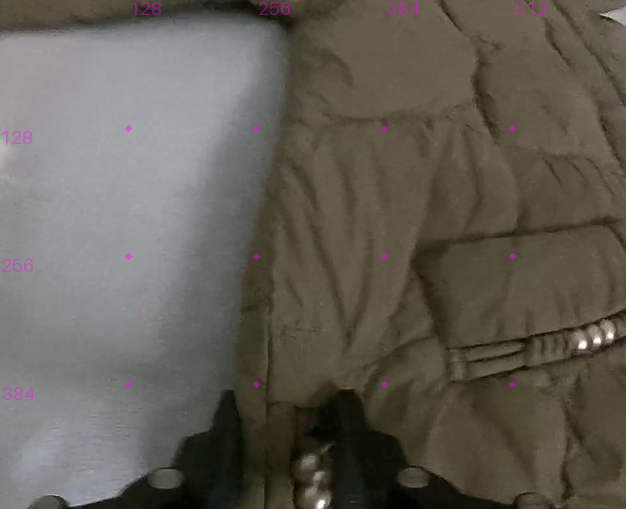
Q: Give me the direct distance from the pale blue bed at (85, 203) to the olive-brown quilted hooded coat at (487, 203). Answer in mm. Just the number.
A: 197
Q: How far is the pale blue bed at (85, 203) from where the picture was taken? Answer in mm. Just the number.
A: 187
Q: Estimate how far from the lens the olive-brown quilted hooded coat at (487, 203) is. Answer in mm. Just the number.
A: 160
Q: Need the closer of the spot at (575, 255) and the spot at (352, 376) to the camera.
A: spot at (352, 376)
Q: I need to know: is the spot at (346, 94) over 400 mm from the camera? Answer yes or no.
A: No
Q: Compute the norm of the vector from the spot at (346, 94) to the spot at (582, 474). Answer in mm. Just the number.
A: 195
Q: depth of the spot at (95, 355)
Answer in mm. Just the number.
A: 154
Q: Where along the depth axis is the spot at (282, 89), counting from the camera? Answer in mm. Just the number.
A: 229
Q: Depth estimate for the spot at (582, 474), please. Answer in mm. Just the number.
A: 114
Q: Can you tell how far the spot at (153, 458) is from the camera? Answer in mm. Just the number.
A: 138
